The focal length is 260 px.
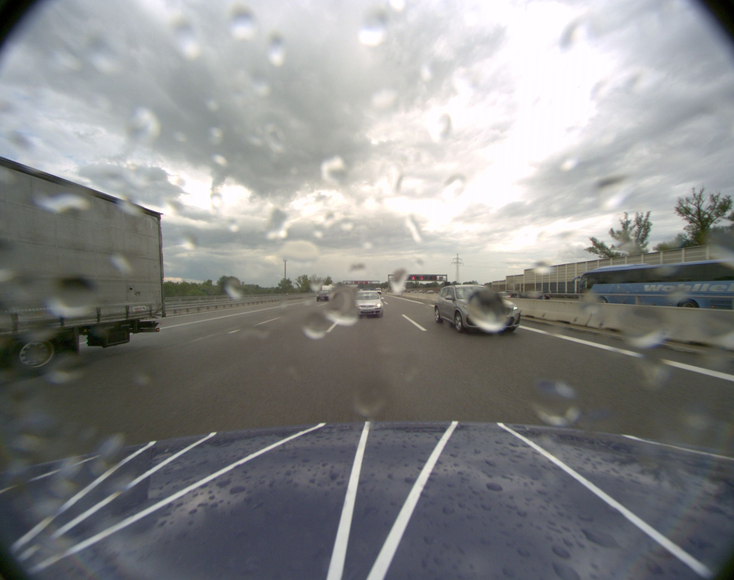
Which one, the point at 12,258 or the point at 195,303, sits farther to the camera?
the point at 195,303

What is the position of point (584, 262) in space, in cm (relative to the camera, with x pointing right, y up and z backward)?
(3387, 471, -4041)

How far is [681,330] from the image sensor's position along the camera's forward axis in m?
6.08

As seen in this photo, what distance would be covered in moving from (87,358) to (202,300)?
20.7 m

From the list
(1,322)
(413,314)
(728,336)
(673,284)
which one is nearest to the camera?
(1,322)

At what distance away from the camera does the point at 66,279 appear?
5.37 meters

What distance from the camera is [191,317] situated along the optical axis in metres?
17.2

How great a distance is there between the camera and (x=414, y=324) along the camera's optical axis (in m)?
11.5

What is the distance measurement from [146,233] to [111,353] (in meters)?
3.49

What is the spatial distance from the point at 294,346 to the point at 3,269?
5599 millimetres

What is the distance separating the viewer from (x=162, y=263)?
786cm

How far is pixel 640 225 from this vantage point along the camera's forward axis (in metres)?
51.7

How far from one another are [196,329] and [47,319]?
6976 mm

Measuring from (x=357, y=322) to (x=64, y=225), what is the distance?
9.96 metres

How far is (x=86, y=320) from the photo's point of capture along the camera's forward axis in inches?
225

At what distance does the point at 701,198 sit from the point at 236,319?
6142cm

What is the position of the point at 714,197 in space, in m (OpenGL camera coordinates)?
(49.99, 13.71, -37.19)

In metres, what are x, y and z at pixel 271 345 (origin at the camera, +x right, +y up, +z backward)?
(-2.98, -1.61, -7.92)

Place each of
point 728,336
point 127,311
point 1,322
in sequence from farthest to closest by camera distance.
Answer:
point 127,311 → point 728,336 → point 1,322

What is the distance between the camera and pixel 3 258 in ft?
14.5

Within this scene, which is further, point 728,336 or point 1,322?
point 728,336

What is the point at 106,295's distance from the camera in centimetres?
617

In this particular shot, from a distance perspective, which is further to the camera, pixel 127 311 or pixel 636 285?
pixel 636 285
